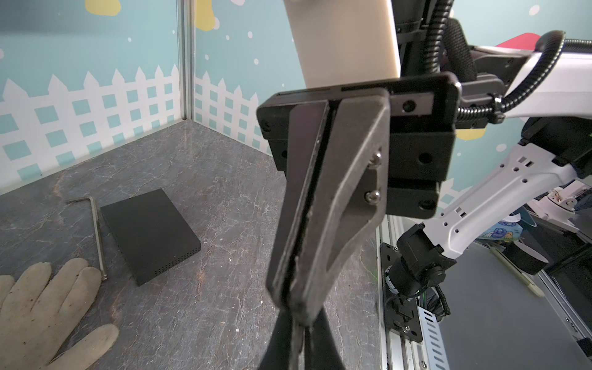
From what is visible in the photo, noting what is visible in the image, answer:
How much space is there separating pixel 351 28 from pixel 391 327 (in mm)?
452

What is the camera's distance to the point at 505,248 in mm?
679

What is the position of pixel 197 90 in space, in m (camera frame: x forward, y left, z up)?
(0.725, 0.361, 0.289)

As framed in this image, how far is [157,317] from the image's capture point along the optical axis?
29.9 centimetres

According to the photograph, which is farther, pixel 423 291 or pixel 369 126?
pixel 423 291

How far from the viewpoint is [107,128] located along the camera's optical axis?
20.89 inches

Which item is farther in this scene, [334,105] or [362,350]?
[362,350]

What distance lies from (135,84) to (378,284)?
0.774m

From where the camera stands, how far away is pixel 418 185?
11.0 centimetres

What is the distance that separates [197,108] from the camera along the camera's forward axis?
2.485ft

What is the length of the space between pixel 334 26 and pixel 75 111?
634 millimetres

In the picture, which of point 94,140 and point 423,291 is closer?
point 423,291

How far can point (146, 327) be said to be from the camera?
28.7cm

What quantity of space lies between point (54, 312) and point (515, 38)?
91.5 centimetres

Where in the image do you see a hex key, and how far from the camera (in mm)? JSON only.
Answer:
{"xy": [96, 233], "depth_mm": 354}

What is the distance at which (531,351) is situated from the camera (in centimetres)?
43.4

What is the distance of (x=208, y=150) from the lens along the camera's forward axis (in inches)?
24.84

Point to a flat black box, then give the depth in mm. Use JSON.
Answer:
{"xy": [150, 236], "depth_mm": 356}

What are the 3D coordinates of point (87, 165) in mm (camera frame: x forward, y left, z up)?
(457, 471, 28)
